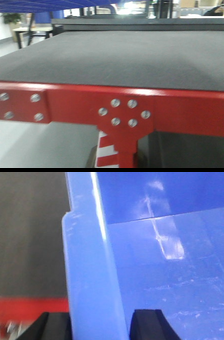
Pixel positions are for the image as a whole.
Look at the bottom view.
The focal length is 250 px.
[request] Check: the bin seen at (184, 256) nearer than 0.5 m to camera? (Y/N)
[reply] Y
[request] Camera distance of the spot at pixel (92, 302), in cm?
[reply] 10.4
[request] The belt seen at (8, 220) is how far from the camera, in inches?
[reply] 20.9
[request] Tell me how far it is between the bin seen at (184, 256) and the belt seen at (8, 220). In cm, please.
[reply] 39.3
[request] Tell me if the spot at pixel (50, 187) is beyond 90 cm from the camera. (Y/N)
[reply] N
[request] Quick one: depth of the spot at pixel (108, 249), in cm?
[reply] 11.8
